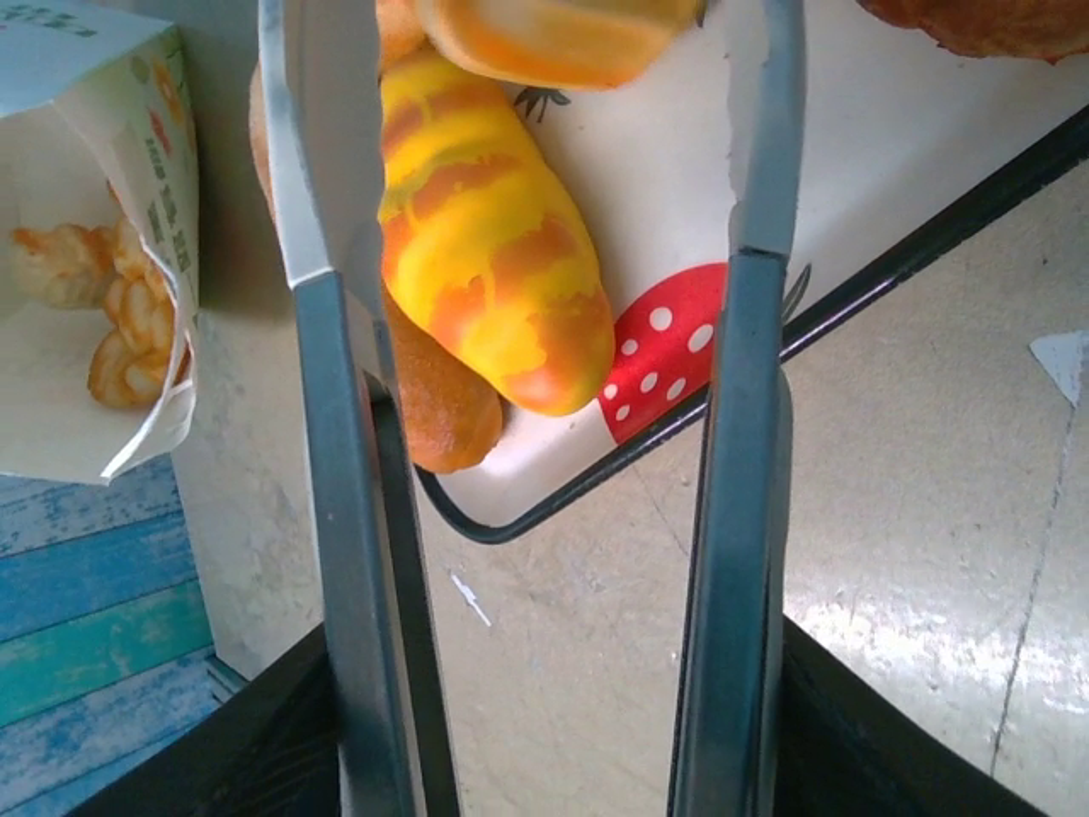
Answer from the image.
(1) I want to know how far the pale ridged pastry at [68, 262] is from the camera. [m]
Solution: about 0.428 metres
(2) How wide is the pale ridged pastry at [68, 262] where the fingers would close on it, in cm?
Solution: about 6.0 centimetres
